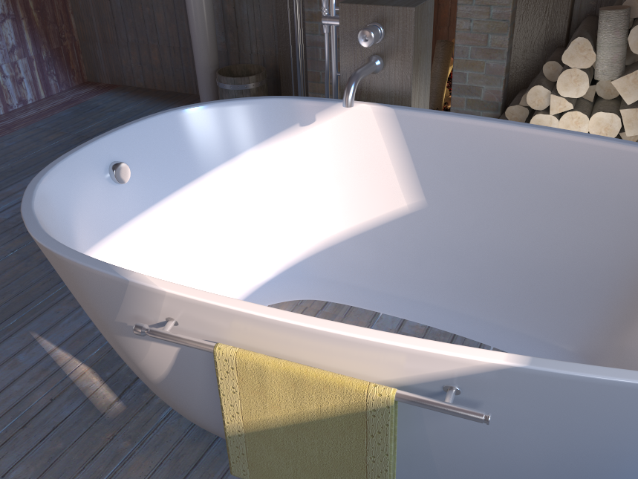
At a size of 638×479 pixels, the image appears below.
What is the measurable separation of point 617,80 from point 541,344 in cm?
140

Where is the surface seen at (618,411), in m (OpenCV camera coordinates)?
(0.49, 0.28, 1.08)

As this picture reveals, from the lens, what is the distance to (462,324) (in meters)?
2.18

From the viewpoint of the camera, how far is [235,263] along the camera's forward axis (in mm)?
2360

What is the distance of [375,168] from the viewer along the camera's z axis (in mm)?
2241

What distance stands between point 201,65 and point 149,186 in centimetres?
212

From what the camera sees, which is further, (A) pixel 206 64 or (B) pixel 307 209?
(A) pixel 206 64

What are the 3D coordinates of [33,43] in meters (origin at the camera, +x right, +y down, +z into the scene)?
(-1.91, -1.32, 4.43)

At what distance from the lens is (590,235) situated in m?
1.94

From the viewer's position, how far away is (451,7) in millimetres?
4636

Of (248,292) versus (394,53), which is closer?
(394,53)

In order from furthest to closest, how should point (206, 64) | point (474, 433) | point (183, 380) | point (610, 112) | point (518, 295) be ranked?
point (206, 64) > point (610, 112) > point (518, 295) > point (183, 380) > point (474, 433)

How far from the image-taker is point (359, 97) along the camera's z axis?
230 centimetres

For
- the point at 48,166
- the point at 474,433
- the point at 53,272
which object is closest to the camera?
the point at 474,433

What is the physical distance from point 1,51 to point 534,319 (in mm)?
3760

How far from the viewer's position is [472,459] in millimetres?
1292

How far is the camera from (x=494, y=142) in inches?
80.0

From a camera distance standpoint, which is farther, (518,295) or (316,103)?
(316,103)

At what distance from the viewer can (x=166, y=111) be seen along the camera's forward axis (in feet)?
7.27

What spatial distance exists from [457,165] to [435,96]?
1.90 metres

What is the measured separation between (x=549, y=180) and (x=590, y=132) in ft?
3.88

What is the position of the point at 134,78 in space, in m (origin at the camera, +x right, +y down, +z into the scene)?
(-1.31, -1.15, 4.69)

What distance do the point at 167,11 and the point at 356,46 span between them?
2.51 meters
